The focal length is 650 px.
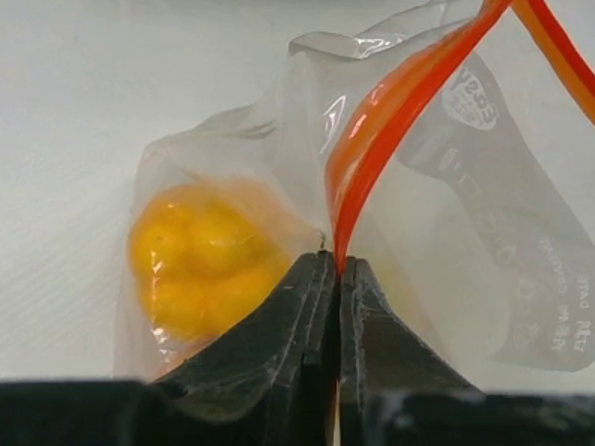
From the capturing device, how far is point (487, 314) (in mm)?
357

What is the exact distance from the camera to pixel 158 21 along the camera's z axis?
0.41m

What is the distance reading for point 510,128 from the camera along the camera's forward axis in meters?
0.40

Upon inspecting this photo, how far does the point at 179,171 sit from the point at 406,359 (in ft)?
0.94

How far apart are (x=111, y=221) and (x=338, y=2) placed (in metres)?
0.21

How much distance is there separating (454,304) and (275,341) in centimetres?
27.8

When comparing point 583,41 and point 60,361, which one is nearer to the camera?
point 60,361

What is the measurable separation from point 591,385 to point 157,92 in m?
0.30

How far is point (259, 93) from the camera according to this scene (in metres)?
0.39

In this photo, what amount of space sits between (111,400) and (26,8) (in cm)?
41.6

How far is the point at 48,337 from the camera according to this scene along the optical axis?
328mm

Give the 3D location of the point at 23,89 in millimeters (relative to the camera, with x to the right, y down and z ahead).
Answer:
(-152, -75, 377)

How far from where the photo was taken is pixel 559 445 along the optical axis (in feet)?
0.10

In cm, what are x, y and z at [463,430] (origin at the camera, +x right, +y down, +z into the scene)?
(0.8, 1.0, 3.2)

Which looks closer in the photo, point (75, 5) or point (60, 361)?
point (60, 361)

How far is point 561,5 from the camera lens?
455mm

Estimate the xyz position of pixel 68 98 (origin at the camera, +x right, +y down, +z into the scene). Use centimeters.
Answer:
(-12.8, -7.1, 37.8)

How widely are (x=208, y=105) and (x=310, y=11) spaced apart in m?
0.10

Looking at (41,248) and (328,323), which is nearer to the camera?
(328,323)

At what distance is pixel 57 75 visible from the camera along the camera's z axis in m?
0.38

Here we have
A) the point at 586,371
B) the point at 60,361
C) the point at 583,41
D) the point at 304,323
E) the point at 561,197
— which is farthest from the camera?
the point at 583,41

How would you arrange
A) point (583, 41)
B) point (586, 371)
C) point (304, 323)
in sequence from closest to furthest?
point (304, 323) < point (586, 371) < point (583, 41)

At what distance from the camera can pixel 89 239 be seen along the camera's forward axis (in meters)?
0.35
